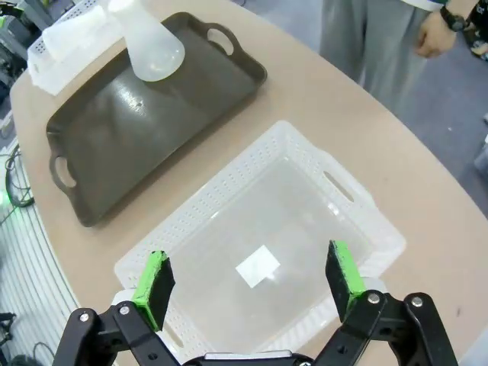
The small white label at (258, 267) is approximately 0.050 meters in width.
